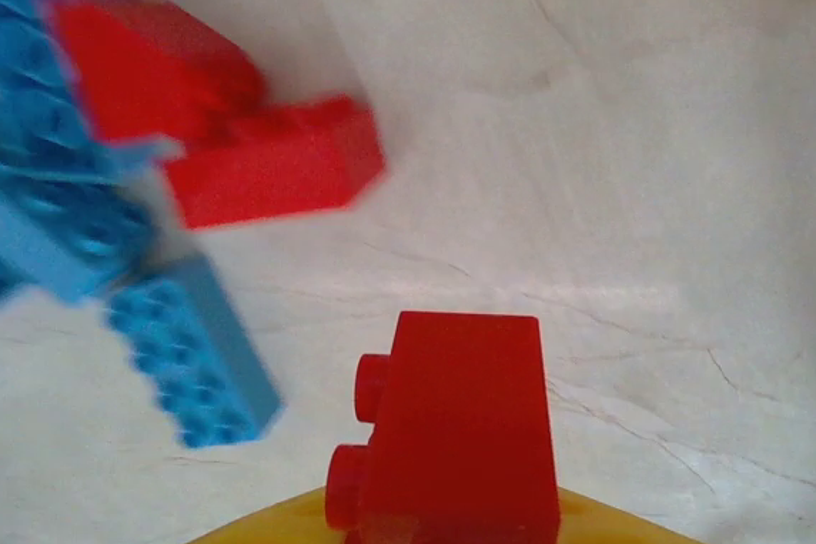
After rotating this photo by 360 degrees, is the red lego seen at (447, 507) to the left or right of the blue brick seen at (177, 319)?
Right.
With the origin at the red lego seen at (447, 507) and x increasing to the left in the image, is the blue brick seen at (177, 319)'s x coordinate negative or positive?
Positive.
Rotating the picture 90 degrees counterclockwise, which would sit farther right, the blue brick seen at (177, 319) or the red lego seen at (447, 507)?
The red lego.
